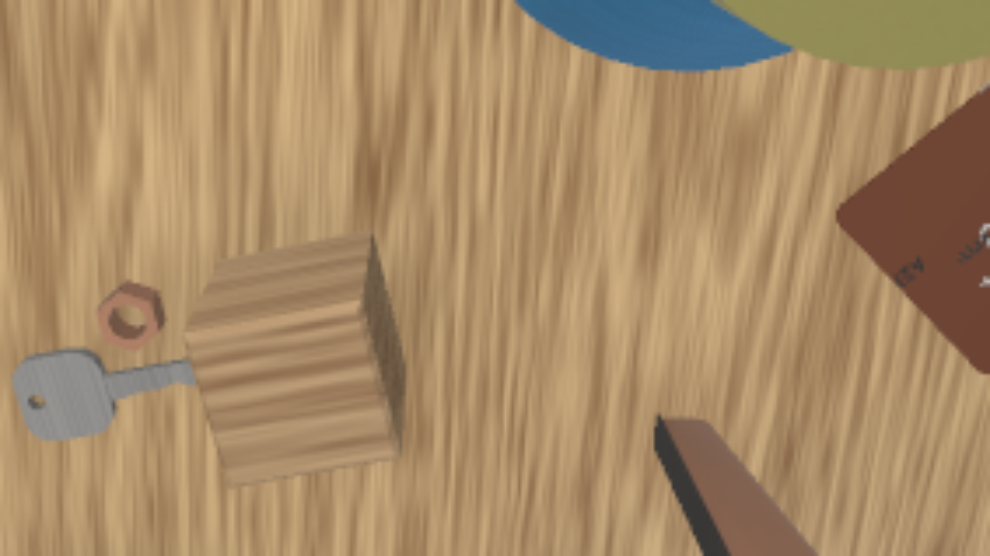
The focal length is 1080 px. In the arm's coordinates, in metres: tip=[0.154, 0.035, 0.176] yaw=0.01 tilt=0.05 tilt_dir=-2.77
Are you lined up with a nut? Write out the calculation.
Nut: at (120, 326)
Where the gripper would land: (364, 200)
Gap right in the picture ≈ -0.054 m
Gap up in the picture ≈ -0.031 m
Picture right, in the arm's axes = (cos(yaw), sin(yaw)) = (cos(0.01), sin(0.01)) = (1.000, 0.010)
Picture up, in the arm's axes = (-sin(yaw), cos(yaw)) = (-0.010, 1.000)
Move = gap right * picture right + gap up * picture up = -0.054 * (1.000, 0.010) + (-0.031) * (-0.010, 1.000) = (-0.054, -0.032) m
Goal = tip + move = (0.154, 0.035) + (-0.054, -0.032) = (0.100, 0.003) m
Distance to move = sqrt((-0.054)^2 + (-0.032)^2) = 0.063 m
Lined up (within 0.02 m)? 0.063 >= 0.02, so no
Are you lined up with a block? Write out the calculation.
Block: at (299, 361)
Where the gripper would land: (364, 200)
Gap right in the picture ≈ -0.009 m
Gap up in the picture ≈ -0.019 m
Picture right, in the arm's axes = (cos(yaw), sin(yaw)) = (cos(0.01), sin(0.01)) = (1.000, 0.010)
Picture up, in the arm's axes = (-sin(yaw), cos(yaw)) = (-0.010, 1.000)
Move = gap right * picture right + gap up * picture up = -0.009 * (1.000, 0.010) + (-0.019) * (-0.010, 1.000) = (-0.009, -0.019) m
Goal = tip + move = (0.154, 0.035) + (-0.009, -0.019) = (0.145, 0.016) m
Distance to move = sqrt((-0.009)^2 + (-0.019)^2) = 0.021 m
Lined up (within 0.02 m)? 0.021 >= 0.02, so no
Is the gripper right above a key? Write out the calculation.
Key: at (82, 389)
Where the gripper would land: (364, 200)
Gap right in the picture ≈ -0.064 m
Gap up in the picture ≈ -0.047 m
Picture right, in the arm's axes = (cos(yaw), sin(yaw)) = (cos(0.01), sin(0.01)) = (1.000, 0.010)
Picture up, in the arm's axes = (-sin(yaw), cos(yaw)) = (-0.010, 1.000)
Move = gap right * picture right + gap up * picture up = -0.064 * (1.000, 0.010) + (-0.047) * (-0.010, 1.000) = (-0.064, -0.048) m
Goal = tip + move = (0.154, 0.035) + (-0.064, -0.048) = (0.090, -0.013) m
Distance to move = sqrt((-0.064)^2 + (-0.048)^2) = 0.080 m
Lined up (within 0.02 m)? 0.080 >= 0.02, so no
